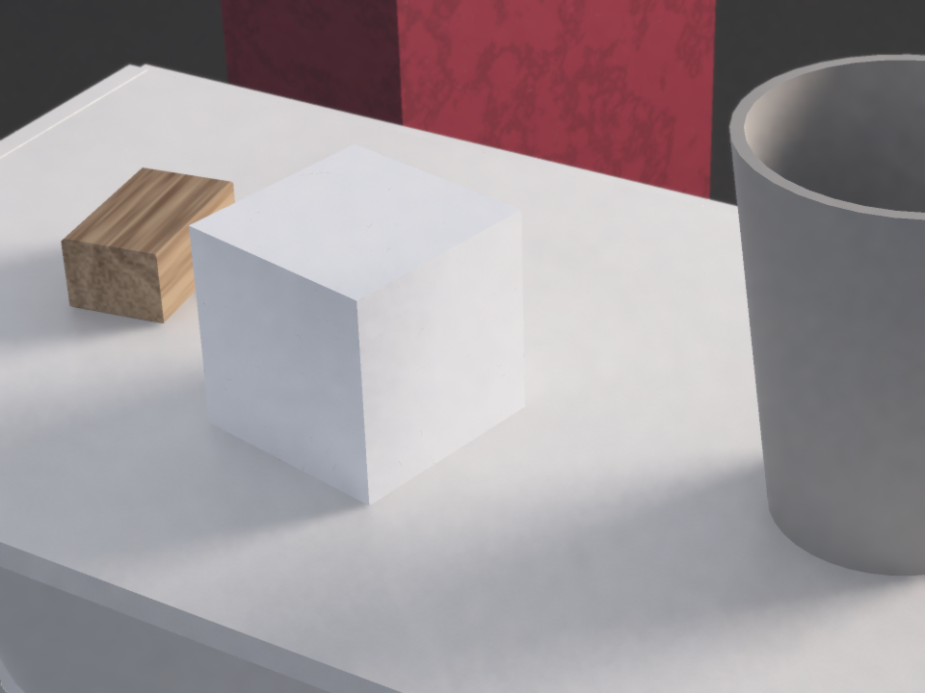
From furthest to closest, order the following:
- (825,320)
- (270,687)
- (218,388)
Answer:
1. (270,687)
2. (218,388)
3. (825,320)

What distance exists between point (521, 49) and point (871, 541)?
4.727 feet

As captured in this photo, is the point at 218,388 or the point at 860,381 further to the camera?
the point at 218,388

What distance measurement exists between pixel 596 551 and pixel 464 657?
1.85 inches

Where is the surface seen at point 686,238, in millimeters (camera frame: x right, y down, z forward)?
(63, -30, 633)

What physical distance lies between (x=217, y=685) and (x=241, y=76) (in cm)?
129.4

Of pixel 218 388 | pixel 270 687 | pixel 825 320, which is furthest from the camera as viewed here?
pixel 270 687

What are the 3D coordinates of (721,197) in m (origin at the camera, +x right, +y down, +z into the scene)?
(0.335, -0.193, 2.925)

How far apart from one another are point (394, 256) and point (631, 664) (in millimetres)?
109

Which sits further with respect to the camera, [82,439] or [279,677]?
[279,677]

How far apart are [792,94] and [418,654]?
0.147m

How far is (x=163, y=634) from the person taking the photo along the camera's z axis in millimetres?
690

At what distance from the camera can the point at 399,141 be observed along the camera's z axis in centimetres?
69.1

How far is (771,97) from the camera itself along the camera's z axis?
1.617ft

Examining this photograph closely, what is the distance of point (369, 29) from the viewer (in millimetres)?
1791

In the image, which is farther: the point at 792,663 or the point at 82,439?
the point at 82,439

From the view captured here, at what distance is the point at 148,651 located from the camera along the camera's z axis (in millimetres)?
684

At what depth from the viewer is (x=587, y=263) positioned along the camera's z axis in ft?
2.043

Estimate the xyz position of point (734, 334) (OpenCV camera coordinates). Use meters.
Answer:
(0.071, -0.003, 0.588)

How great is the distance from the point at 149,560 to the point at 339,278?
0.077m

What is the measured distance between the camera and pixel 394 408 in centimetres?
52.2

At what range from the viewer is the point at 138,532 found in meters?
0.521

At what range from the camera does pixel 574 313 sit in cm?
60.0
